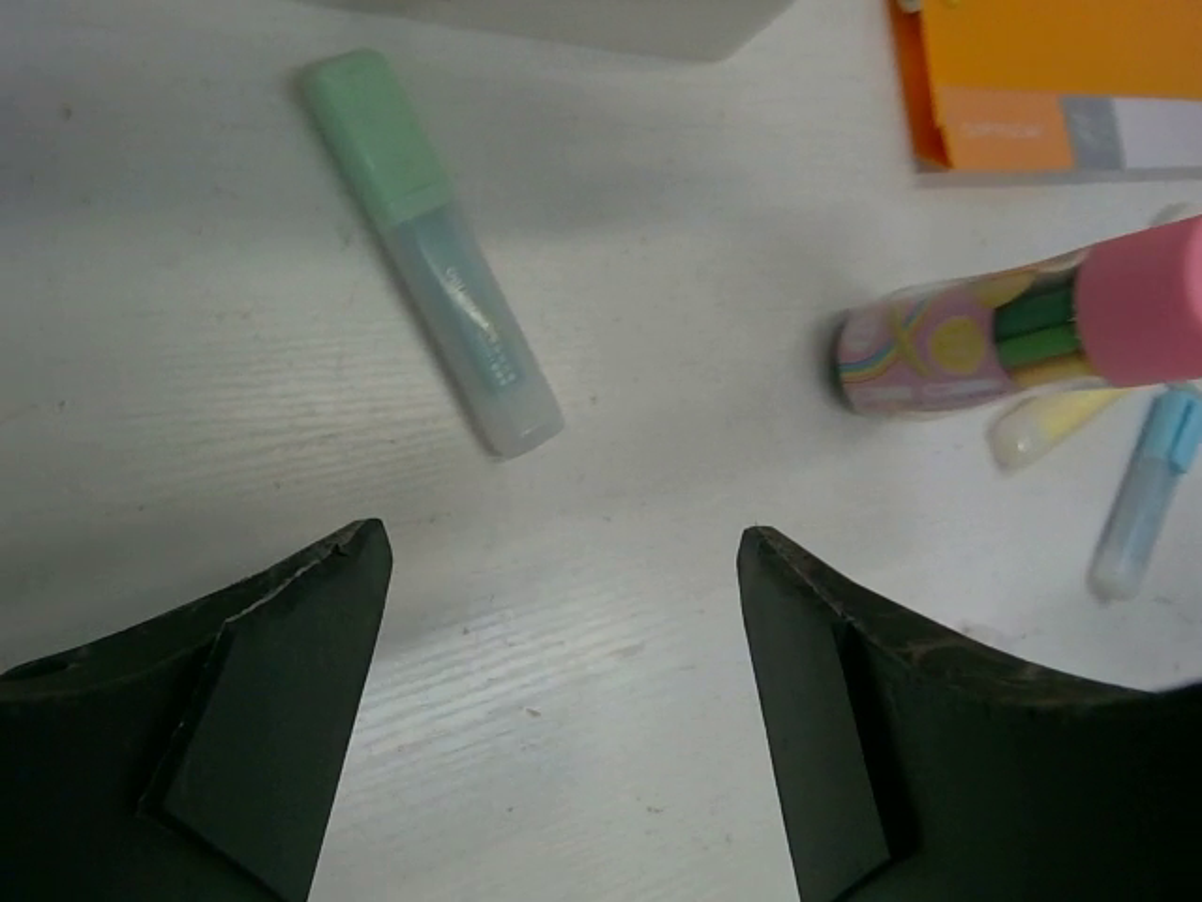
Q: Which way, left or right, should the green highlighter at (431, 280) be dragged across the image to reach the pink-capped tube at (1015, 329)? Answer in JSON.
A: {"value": "right"}
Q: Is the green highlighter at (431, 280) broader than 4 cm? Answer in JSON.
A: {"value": false}
